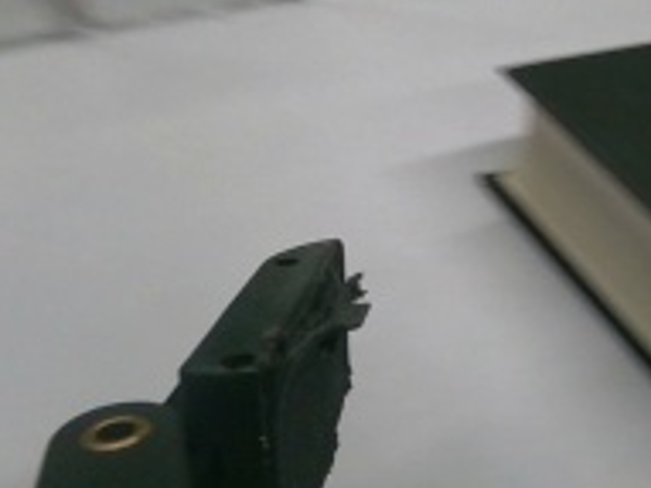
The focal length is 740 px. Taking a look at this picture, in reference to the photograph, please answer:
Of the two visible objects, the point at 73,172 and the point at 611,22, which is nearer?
the point at 73,172

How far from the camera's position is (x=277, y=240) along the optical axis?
0.188 m

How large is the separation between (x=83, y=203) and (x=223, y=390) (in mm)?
133

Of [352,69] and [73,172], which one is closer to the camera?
[73,172]

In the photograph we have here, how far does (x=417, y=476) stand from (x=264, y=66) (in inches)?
5.71

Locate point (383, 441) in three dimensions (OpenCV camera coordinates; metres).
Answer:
(0.012, 0.040, 0.149)

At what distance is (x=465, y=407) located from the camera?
0.513 ft

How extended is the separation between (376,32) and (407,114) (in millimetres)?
47

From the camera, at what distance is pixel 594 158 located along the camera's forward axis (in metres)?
0.159

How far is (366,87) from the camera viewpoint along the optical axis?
239 millimetres

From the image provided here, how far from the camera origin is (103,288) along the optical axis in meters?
0.174

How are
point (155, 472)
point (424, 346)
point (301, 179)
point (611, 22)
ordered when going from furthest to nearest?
point (611, 22) > point (301, 179) > point (424, 346) > point (155, 472)

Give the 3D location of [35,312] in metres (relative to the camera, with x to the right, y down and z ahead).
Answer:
(-0.059, 0.014, 0.168)

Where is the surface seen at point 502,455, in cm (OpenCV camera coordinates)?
(3.7, 4.4, 14.8)

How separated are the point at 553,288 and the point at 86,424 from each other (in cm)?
13.7

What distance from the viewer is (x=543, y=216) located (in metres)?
0.195

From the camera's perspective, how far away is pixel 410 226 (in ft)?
0.639

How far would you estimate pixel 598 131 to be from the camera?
0.166 metres

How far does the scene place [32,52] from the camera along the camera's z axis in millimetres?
235

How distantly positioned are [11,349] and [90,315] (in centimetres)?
1.6

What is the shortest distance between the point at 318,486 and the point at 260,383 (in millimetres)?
21

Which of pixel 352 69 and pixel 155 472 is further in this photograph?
pixel 352 69

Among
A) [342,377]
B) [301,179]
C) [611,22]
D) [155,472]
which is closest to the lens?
[155,472]
